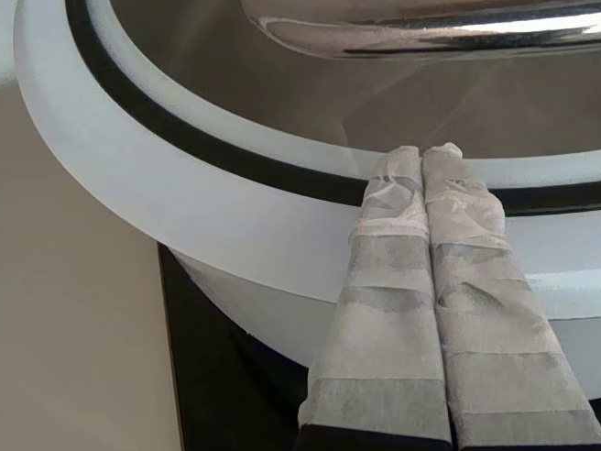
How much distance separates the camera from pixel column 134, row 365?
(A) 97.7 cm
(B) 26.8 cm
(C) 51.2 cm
B
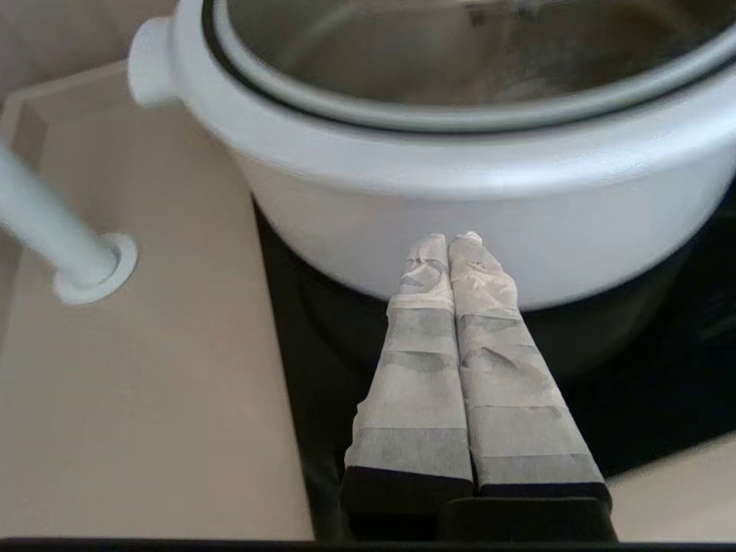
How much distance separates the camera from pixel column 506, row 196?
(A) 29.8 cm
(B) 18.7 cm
B
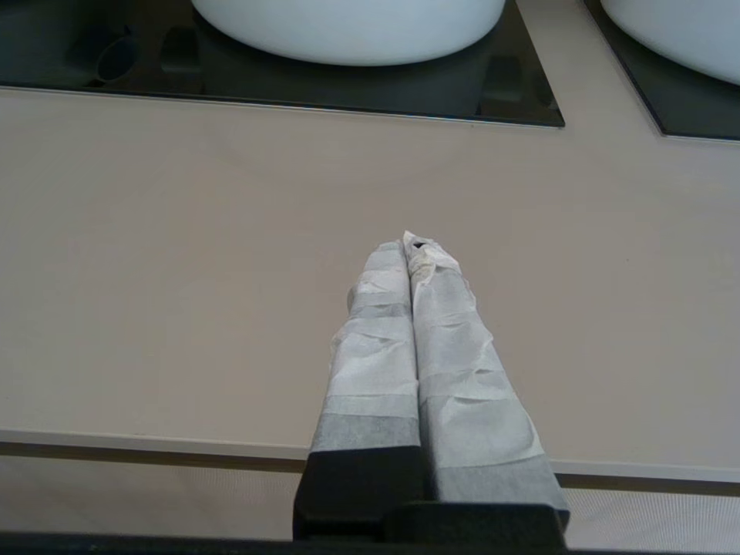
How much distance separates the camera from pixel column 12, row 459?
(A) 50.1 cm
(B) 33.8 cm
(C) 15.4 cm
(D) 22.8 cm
D
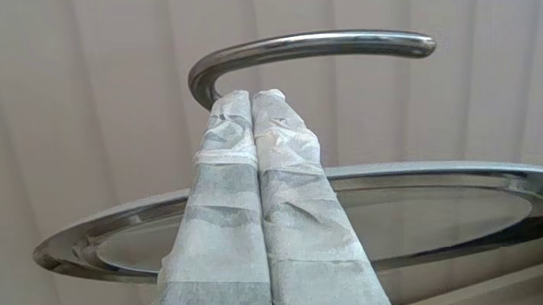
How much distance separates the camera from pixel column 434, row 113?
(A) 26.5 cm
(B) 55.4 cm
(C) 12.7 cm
B
